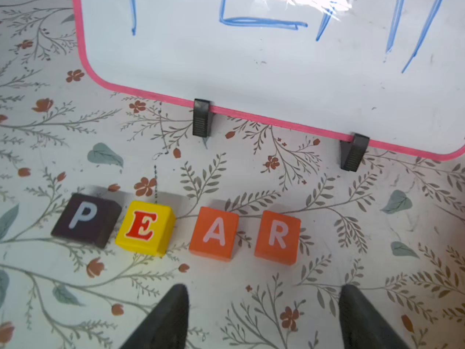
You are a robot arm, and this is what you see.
- How much is the width of the cube at (217, 224)? Roughly is fine.
- About 0.03 metres.
